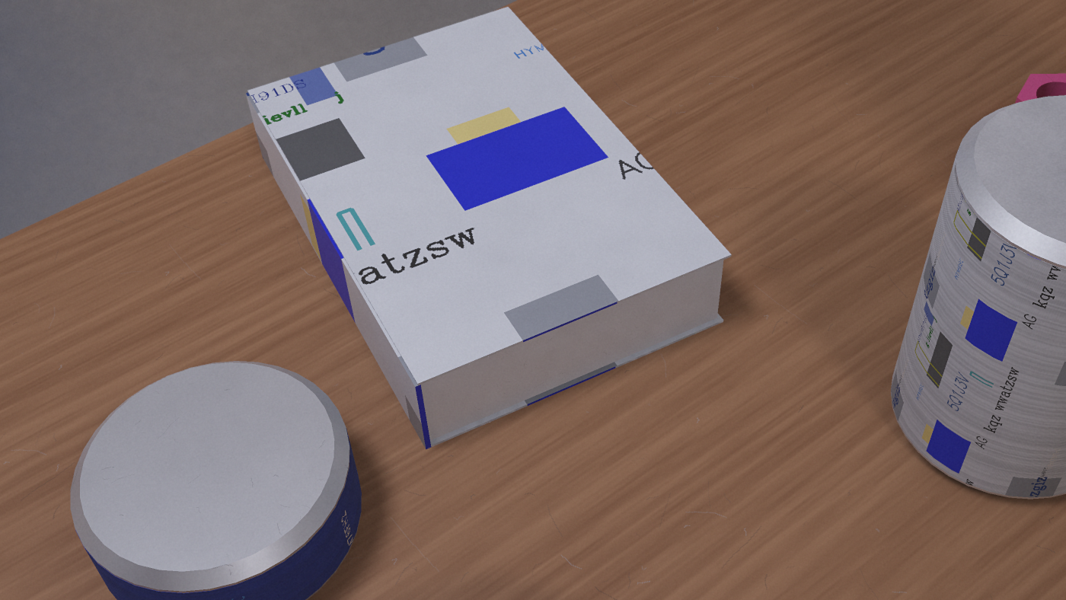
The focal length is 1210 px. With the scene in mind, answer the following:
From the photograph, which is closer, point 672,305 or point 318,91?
point 672,305

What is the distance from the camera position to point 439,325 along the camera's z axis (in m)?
0.402

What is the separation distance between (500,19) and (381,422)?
0.196 m

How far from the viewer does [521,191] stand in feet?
1.462

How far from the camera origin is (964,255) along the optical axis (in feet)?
1.112

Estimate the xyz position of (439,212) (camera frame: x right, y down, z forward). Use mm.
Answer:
(-34, -32, 440)

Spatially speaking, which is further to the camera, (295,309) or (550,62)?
(550,62)

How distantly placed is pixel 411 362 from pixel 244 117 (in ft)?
5.183

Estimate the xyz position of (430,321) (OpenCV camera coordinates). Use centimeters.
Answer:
(-3.4, 0.7, 40.3)

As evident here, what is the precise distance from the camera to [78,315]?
45.9 cm

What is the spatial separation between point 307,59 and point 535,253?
1.648m

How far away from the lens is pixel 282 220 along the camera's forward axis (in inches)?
19.34

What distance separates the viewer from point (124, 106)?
191.8cm

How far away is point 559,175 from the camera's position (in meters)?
0.451

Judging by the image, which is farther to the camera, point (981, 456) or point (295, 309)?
point (295, 309)

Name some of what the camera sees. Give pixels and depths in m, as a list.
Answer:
- book (483,221): 0.436 m

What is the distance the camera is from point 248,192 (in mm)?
504

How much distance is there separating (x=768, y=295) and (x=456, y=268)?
0.120 meters
